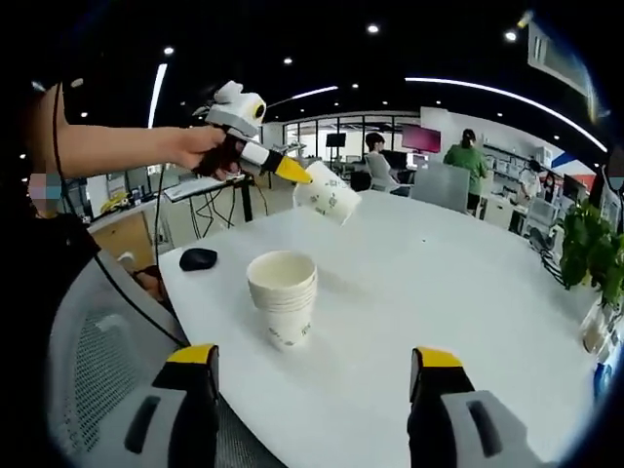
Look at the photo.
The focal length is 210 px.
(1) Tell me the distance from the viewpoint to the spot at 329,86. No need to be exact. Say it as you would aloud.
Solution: Three hundred thirteen centimetres
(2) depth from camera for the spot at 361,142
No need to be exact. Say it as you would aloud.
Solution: Four hundred eighty-three centimetres
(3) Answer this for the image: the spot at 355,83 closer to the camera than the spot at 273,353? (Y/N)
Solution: N
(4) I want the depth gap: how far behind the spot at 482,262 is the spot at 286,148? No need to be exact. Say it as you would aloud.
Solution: Four hundred twenty-six centimetres
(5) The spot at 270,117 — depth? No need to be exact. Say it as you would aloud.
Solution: Five hundred one centimetres
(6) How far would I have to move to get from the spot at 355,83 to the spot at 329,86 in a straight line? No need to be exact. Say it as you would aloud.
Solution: Fifty-three centimetres
